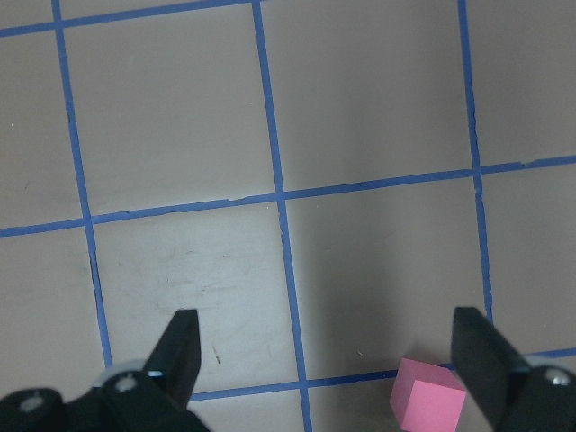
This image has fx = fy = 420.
Along the viewing direction, how far away is the spot at pixel [265, 201] in centimeters? Roughly is fine. Leave out the unit.
51

For this image, determine the depth of the spot at pixel [83, 341]. Report lengths in centimeters. Roughly is fine. Leave out the unit.
52

How far does the spot at pixel [276, 153] lie from the point of view of this shot in centimeters? Roughly is fine. Leave out the unit.
51

I'd like to know the distance between the spot at pixel [411, 251] and the spot at pixel [83, 341]. Report lengths in centimeters. Roughly is fine. Leave out the unit.
42

Tell me the distance between the spot at pixel [346, 316] and the spot at pixel [265, 201]. Report lengths in centimeters. Roughly is fine. Leave out the unit.
17

How far is the spot at pixel [307, 130] from the spot at pixel [328, 48] in centimeters? Roughly is fine. Leave out the unit.
10

